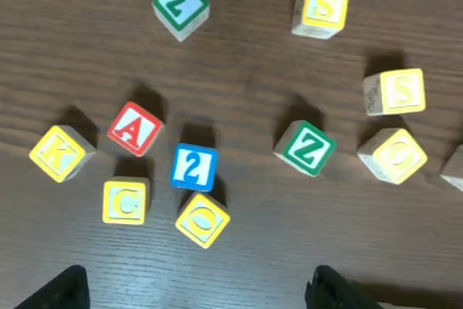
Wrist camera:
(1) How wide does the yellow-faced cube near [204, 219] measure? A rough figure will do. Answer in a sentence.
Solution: The real-world width of the yellow-faced cube near [204, 219] is close to 31 millimeters.
